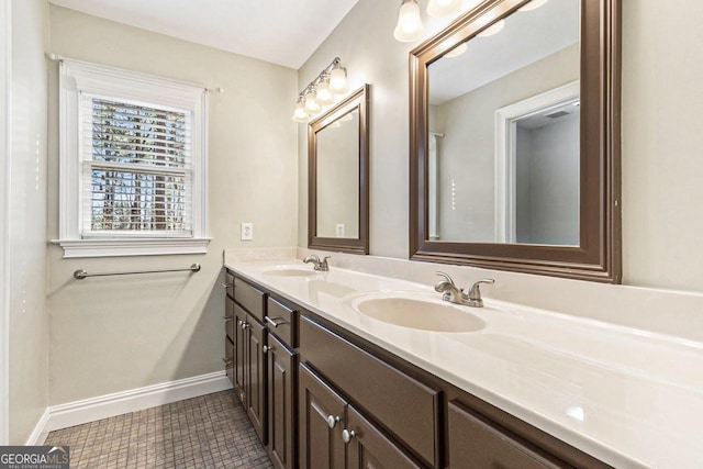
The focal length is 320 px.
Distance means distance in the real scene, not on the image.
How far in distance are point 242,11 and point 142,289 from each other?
180 centimetres

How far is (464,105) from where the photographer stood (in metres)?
1.25

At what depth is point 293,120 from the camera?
236cm

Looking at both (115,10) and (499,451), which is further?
(115,10)

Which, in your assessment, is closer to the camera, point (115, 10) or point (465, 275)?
point (465, 275)

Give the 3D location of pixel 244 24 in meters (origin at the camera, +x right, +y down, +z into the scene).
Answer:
(-0.67, -1.31, 2.01)

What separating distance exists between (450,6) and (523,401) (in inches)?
49.1

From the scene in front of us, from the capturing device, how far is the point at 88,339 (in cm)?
192

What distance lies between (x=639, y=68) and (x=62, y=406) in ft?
9.59

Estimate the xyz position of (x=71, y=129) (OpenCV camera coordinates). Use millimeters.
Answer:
(-1593, -601, 1845)

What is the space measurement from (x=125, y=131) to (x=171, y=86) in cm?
41

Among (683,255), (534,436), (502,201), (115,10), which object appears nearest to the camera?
(534,436)

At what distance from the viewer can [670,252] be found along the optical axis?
71cm

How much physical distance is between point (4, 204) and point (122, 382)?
1368mm

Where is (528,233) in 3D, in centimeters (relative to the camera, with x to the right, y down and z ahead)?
(55, 0, 101)

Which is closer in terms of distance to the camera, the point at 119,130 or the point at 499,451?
the point at 499,451

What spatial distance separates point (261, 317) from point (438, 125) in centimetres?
114

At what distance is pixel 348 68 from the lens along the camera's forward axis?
190cm

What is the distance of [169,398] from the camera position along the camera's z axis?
211cm

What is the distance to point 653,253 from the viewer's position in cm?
74

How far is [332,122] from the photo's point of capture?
81.2 inches

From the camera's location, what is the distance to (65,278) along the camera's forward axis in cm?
186

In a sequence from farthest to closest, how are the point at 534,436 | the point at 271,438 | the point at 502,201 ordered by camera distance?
1. the point at 271,438
2. the point at 502,201
3. the point at 534,436
